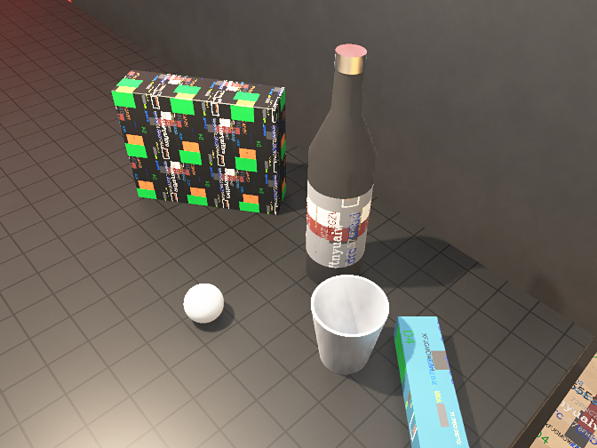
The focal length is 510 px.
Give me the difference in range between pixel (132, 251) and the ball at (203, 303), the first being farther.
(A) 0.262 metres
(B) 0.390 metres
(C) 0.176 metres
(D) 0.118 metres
D
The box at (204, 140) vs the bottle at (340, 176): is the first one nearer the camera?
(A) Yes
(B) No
B
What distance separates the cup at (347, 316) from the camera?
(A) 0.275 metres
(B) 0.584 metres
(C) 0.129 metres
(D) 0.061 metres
B
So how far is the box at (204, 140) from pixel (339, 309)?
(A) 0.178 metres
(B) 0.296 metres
B
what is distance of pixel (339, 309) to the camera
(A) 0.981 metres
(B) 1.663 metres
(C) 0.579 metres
C
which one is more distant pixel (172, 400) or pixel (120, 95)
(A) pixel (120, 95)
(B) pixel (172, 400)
A
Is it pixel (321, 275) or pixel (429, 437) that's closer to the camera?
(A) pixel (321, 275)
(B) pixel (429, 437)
B
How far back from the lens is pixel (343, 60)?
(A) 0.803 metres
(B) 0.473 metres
B
